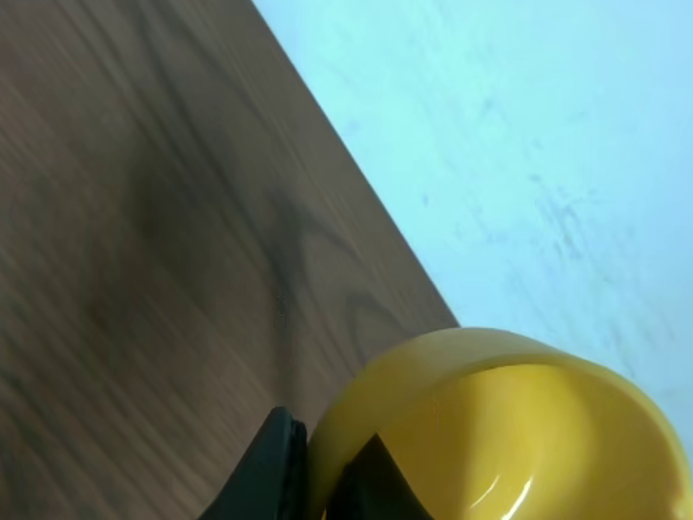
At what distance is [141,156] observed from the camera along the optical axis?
30.9cm

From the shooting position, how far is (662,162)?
327mm

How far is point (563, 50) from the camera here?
1.026ft

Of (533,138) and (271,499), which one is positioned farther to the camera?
(533,138)

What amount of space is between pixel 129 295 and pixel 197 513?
13.8cm

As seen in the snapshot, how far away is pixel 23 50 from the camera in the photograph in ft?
0.885

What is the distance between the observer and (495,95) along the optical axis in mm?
351

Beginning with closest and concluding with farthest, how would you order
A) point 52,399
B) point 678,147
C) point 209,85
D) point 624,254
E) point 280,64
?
point 52,399, point 678,147, point 209,85, point 624,254, point 280,64

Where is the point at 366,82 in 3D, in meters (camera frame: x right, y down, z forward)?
(0.015, -0.141, 0.392)

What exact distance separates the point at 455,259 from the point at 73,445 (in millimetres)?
342

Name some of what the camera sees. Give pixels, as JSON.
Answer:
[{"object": "scoop", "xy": [515, 443]}]

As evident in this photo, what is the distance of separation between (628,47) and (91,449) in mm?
382

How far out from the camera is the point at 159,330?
0.969ft

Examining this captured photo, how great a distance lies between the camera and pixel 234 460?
314 mm

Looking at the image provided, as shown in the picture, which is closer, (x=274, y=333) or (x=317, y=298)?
(x=274, y=333)

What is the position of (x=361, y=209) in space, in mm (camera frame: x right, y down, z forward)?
(13, -46, 446)

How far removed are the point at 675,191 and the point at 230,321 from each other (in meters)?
0.310

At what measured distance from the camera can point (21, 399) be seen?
238mm
